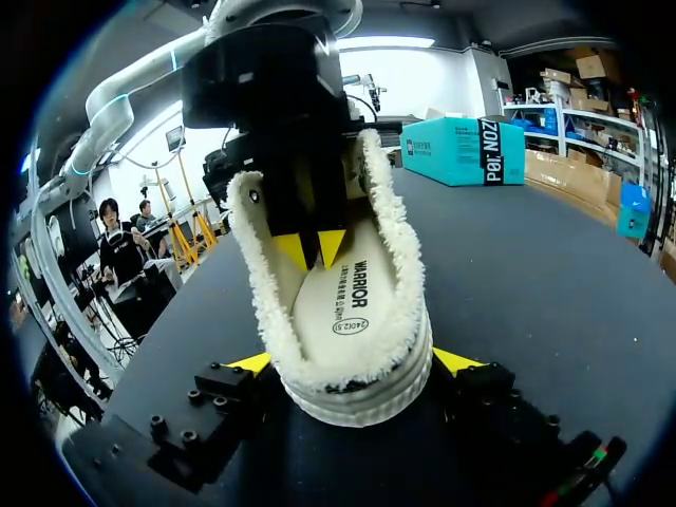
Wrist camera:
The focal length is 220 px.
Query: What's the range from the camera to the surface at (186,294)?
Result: ~8.2 inches.
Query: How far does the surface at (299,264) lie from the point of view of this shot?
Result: ~6.4 inches.
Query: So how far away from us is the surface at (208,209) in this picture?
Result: ~113.2 inches.
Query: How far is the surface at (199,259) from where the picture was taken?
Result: ~104.2 inches.
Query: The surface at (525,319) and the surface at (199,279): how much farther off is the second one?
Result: ~5.0 inches.
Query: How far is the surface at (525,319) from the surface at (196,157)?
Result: ~159.8 inches.
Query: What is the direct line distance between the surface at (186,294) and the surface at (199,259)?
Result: ~124.3 inches.
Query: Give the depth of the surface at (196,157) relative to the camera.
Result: ~102.7 inches.
